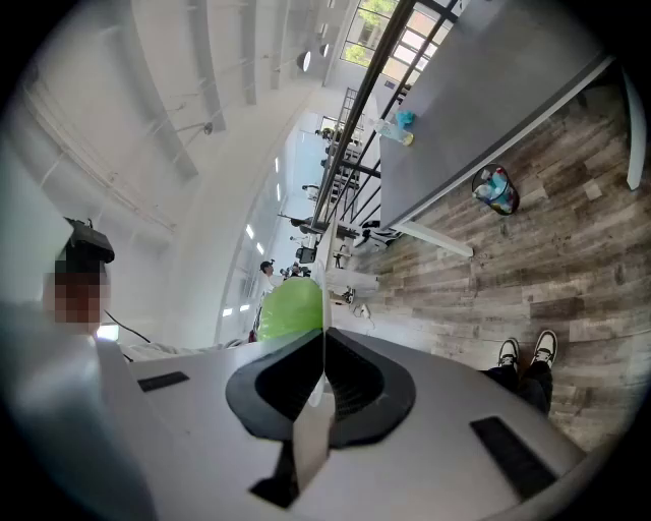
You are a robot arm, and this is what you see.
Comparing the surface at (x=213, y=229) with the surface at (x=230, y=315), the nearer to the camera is the surface at (x=213, y=229).
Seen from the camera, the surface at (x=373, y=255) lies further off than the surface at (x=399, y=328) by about 0.85 metres.
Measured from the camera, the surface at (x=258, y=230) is 4.16 metres away.
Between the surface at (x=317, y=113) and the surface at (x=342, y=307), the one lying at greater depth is the surface at (x=317, y=113).
